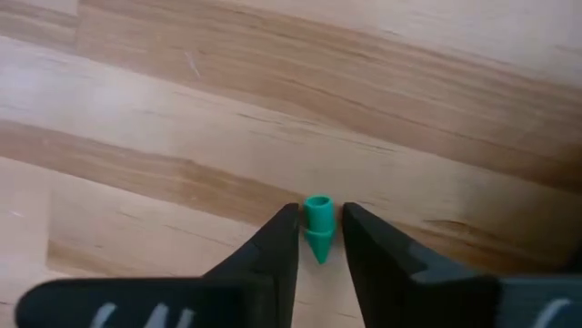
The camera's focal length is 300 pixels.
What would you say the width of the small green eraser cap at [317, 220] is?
1.0 cm
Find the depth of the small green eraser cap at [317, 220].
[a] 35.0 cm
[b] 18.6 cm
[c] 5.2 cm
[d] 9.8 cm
d
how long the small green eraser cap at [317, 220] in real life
2.4 cm
